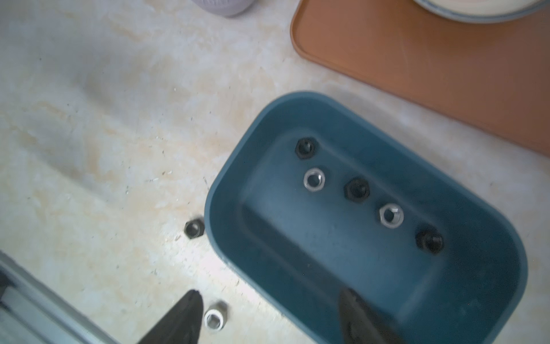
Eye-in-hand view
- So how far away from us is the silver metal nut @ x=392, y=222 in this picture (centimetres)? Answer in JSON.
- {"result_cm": 20.7}
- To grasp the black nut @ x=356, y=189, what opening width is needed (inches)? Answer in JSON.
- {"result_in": 1.1}
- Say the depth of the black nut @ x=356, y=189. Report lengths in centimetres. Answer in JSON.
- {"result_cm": 21.3}
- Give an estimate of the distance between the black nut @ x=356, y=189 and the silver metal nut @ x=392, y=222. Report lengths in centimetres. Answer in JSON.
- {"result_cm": 5.0}
